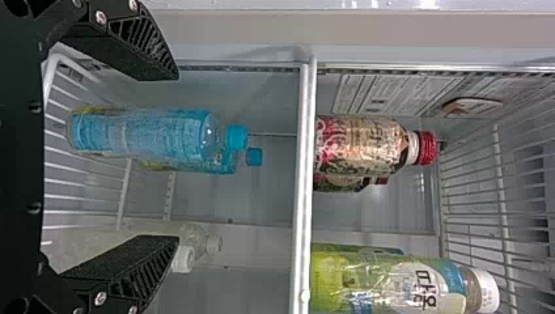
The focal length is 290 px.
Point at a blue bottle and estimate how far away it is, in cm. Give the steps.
Pixel: (172, 135)
Edges: (67, 132), (218, 136)
Span in pixels = √((218 - 67)² + (136 - 132)²) = 151 px
True span ≈ 17.3 cm
Distance = focal length · true span / span in pixels = 290 · 17.3 / 151 = 33.2 cm
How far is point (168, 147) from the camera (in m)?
0.313
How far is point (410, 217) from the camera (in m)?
0.591
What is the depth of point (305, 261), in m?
0.240
